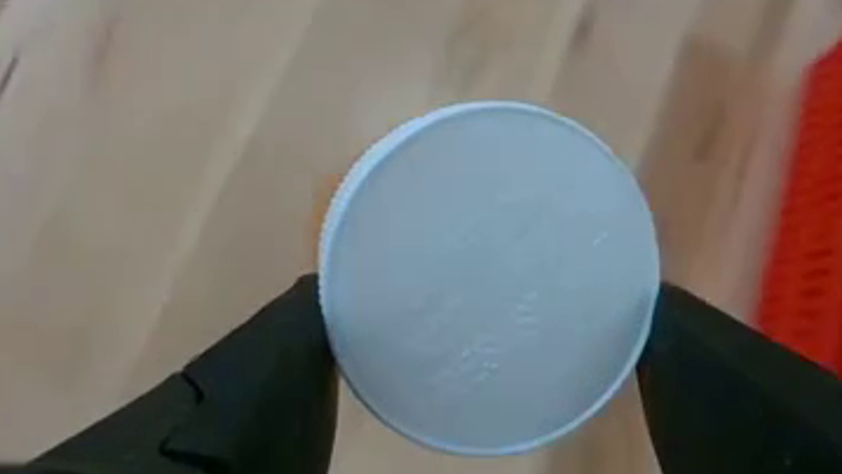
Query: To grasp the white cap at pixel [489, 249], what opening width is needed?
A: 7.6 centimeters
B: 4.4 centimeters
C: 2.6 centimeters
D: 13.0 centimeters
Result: B
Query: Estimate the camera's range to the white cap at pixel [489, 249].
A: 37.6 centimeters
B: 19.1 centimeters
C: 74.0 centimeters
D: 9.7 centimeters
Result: D
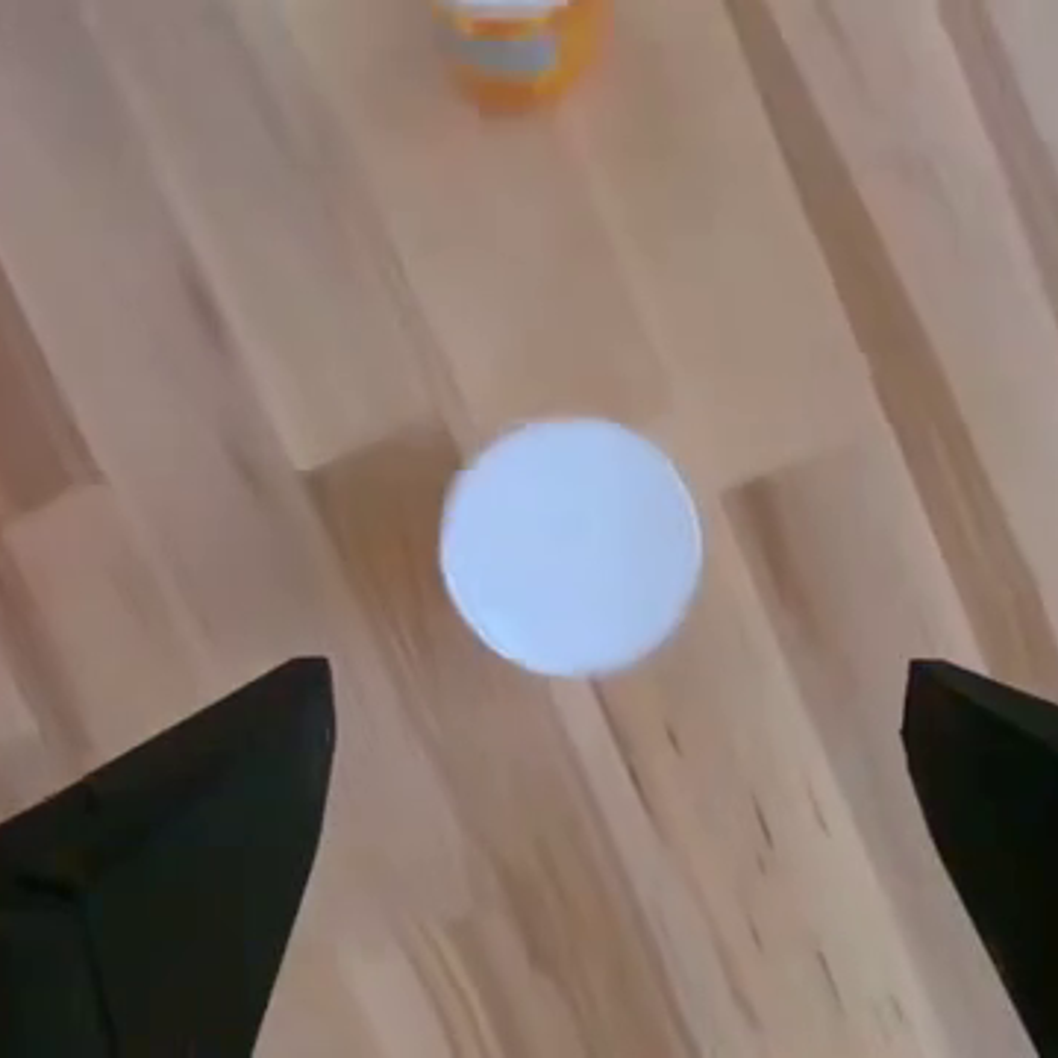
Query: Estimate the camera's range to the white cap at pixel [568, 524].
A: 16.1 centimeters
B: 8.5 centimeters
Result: A
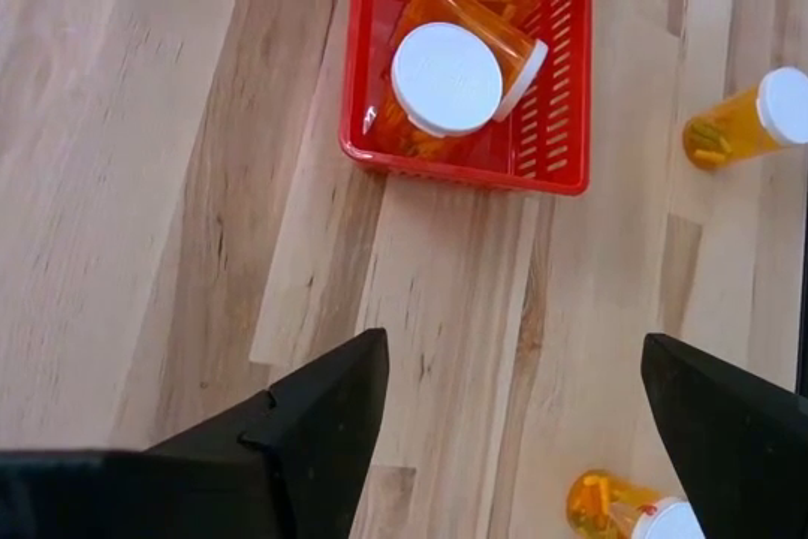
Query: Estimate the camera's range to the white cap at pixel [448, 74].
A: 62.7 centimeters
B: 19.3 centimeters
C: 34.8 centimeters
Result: B
